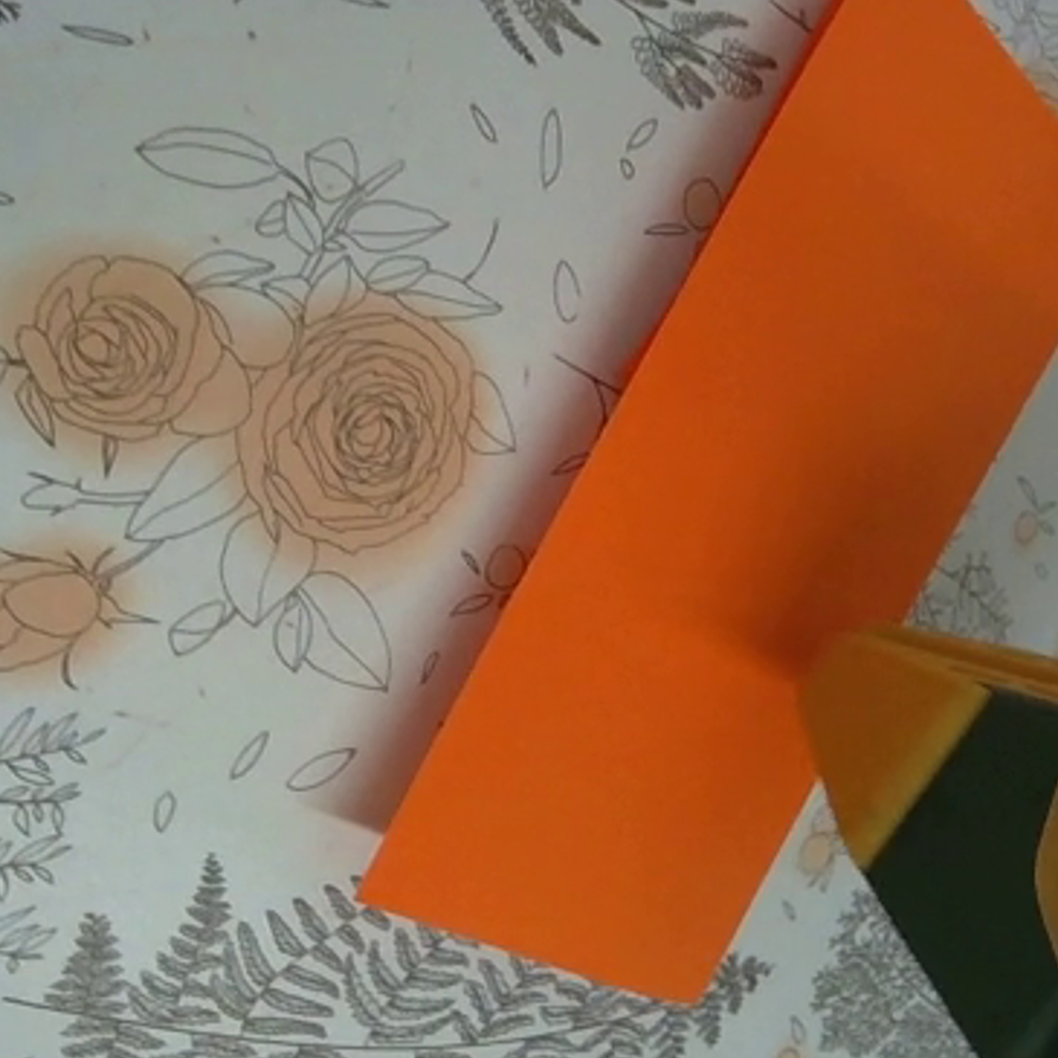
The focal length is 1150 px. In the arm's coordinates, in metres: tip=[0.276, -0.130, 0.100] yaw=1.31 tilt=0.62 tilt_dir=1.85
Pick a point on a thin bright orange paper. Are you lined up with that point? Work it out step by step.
Thin bright orange paper: pixel (862, 331)
Spot straight below the gripper: (170, 570)
Offset right in the picture ≈ 0.135 m
Offset up in the picture ≈ 0.029 m
Picture right, in the arm's axes = (cos(yaw), sin(yaw)) = (cos(1.31), sin(1.31)) = (0.258, 0.966)
Picture up, in the arm's axes = (-sin(yaw), cos(yaw)) = (-0.966, 0.258)
Move = offset right * picture right + offset up * picture up = 0.135 * (0.258, 0.966) + 0.029 * (-0.966, 0.258) = (0.007, 0.138) m
Target = tip + move = (0.276, -0.130) + (0.007, 0.138) = (0.283, 0.008) m
Length of the move = sqrt(0.007^2 + 0.138^2) = 0.138 m
Lined up (within 0.02 m)? 0.138 >= 0.02, so no
